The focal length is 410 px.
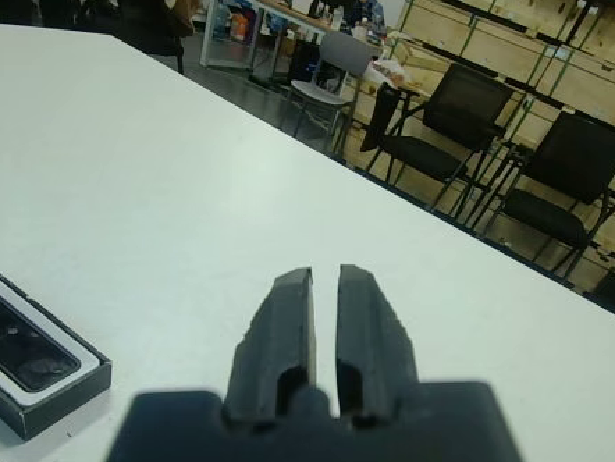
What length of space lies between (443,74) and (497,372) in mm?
2735

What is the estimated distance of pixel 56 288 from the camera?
0.288m

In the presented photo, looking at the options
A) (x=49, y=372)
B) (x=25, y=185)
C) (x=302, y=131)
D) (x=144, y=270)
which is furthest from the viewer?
(x=302, y=131)

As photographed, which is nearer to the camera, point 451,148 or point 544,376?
point 544,376

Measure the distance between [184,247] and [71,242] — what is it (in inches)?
3.41

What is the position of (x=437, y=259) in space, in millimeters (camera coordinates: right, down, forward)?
(163, 35, 511)

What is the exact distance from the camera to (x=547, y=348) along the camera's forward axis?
412 mm

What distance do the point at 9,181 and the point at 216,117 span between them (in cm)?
36.6

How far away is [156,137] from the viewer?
22.21 inches

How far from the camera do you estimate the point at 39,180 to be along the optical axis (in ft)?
1.307

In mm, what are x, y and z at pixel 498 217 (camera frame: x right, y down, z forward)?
(1138, -78, 2453)

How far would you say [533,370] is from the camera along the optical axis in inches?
14.64

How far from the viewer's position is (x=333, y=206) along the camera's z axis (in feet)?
1.794

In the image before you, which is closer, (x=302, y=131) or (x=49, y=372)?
(x=49, y=372)

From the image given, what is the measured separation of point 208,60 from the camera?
3914 millimetres

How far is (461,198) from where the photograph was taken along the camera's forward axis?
8.005 ft

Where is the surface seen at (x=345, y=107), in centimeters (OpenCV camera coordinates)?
(24.4, -76.6, 274.3)

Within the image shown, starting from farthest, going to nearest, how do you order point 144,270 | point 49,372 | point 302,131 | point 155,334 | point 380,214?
point 302,131, point 380,214, point 144,270, point 155,334, point 49,372

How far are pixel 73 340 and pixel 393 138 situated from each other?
7.237 ft

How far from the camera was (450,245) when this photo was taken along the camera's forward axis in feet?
1.828

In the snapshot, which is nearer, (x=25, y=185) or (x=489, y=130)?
(x=25, y=185)

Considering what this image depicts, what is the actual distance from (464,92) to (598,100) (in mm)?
678

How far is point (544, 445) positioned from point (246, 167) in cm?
45.6
